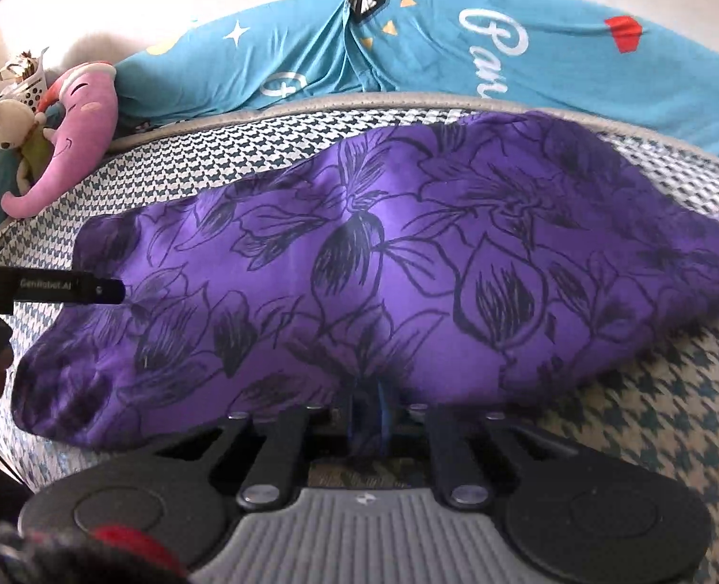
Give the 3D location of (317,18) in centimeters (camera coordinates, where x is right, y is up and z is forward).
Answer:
(-5.9, 37.1, 36.9)

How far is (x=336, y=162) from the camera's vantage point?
0.25 m

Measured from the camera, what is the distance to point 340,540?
43 millimetres

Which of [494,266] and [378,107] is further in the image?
[378,107]

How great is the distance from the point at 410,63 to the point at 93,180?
0.51 metres

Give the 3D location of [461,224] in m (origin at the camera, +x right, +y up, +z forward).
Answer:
(0.055, 0.037, 0.183)

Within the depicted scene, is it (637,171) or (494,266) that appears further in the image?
(637,171)

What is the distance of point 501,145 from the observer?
0.21 meters

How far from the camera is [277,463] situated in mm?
64

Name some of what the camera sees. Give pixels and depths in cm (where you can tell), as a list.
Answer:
- houndstooth bed [671, 405]
- purple garment [362, 272]: 19.3 cm

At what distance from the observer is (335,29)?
369mm

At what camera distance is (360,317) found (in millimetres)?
180

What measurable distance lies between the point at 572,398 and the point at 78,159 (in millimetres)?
684

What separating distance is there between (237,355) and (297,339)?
37mm

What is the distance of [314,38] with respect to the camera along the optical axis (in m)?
0.38

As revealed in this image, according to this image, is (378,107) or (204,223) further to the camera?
(378,107)

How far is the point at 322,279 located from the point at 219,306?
71 millimetres

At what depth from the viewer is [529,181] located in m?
0.20
